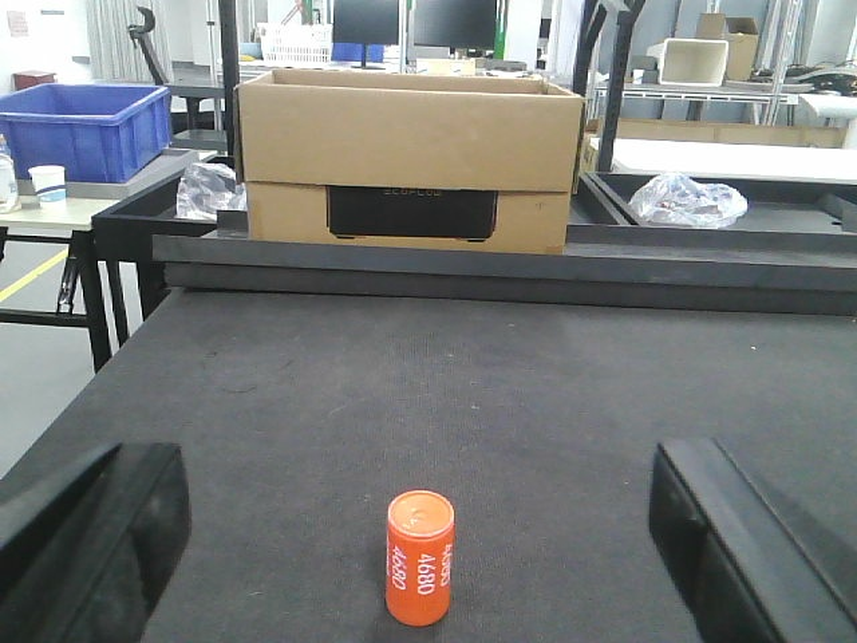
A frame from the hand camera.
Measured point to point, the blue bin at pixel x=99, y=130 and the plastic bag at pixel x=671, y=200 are 53.1 in apart.
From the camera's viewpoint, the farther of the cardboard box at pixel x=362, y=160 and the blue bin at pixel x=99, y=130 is the blue bin.
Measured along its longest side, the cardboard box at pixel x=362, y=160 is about 17.9 in.
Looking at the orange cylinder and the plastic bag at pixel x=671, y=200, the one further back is the plastic bag.
